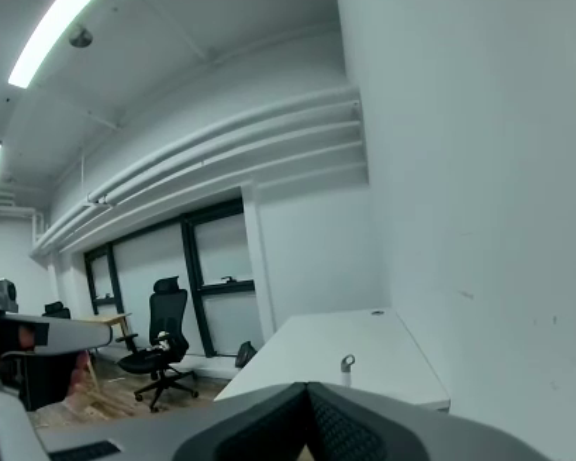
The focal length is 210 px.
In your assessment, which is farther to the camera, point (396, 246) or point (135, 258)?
point (135, 258)

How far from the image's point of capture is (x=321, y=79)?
1711 millimetres

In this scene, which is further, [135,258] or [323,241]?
[135,258]

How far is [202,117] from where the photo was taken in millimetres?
2017

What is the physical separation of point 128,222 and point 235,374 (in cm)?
220.1

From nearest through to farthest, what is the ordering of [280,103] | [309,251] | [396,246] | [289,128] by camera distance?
1. [396,246]
2. [280,103]
3. [289,128]
4. [309,251]

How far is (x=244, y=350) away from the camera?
1939 mm

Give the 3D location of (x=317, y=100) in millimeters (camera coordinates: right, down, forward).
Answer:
(167, -804, 1253)

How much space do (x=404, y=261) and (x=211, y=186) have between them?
5.948 feet

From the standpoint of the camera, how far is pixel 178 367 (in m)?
2.016

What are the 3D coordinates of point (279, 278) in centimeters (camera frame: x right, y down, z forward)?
(-7.5, 40.6, 178.2)

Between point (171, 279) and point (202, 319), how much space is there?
596 mm

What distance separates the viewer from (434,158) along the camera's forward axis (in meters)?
0.389

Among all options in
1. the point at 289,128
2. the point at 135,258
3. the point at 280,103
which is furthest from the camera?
the point at 135,258

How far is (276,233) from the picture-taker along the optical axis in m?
1.821

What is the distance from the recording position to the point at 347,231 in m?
1.648

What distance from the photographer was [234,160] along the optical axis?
1.911 metres

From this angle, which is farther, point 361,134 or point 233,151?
point 233,151

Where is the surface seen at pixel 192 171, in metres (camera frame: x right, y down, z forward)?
(-0.902, -0.579, 1.975)

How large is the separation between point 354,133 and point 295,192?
0.687 m

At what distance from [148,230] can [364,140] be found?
2732mm

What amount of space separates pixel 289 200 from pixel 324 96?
839 mm

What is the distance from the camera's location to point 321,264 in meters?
1.686
